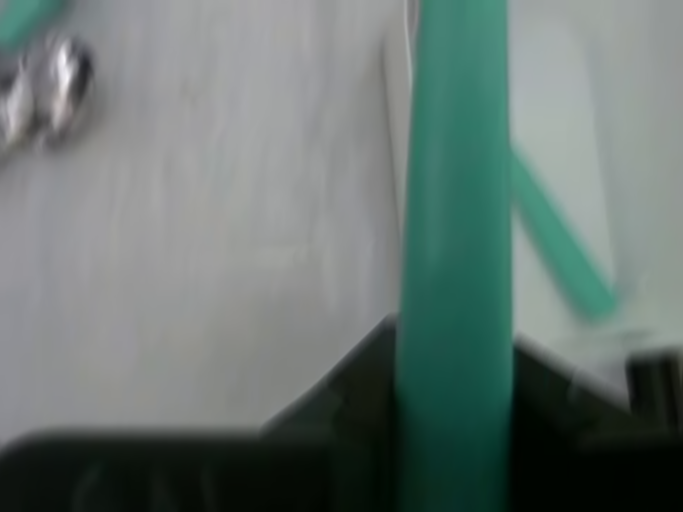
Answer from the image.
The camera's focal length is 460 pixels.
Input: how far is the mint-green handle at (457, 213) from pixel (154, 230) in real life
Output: It's about 18.9 cm.
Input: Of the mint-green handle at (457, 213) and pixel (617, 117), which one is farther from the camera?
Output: Pixel (617, 117) sits farther back.
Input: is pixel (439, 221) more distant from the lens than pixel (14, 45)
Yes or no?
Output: no
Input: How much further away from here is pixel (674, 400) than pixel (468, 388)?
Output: Roughly 16.8 cm.
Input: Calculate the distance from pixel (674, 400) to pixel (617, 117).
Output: Best guess: 16.0 cm.
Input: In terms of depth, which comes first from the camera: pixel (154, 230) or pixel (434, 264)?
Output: Pixel (434, 264), it seems.
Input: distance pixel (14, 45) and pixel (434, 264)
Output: I'd say 24.0 cm.
